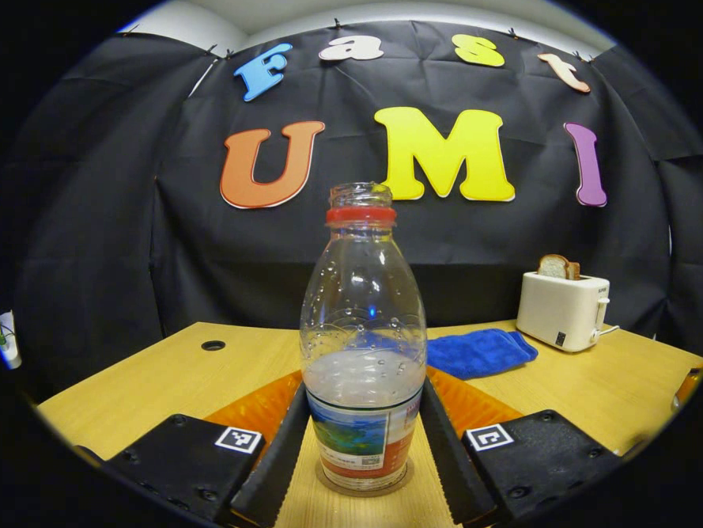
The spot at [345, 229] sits 10 cm from the camera.
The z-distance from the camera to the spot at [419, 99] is 50 cm.
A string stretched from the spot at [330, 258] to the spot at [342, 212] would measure 2 cm.
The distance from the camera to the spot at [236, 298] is 56 cm.
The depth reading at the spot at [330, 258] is 10 cm.
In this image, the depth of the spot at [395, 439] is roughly 9 cm.
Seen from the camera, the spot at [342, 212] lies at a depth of 10 cm.
